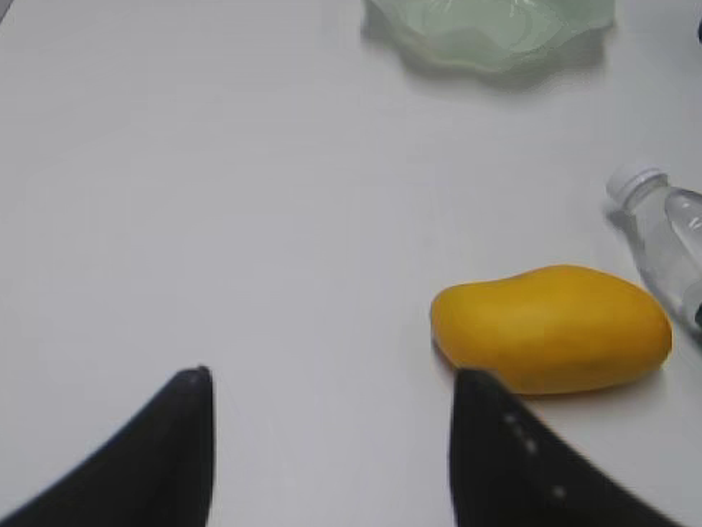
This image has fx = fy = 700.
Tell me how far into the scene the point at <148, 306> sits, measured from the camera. 42 cm.
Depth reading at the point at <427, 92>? 54 cm.
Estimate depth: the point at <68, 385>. 38 cm.
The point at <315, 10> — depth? 62 cm.
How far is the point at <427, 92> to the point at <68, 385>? 33 cm.
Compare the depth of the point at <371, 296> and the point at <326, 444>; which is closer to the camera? The point at <326, 444>.
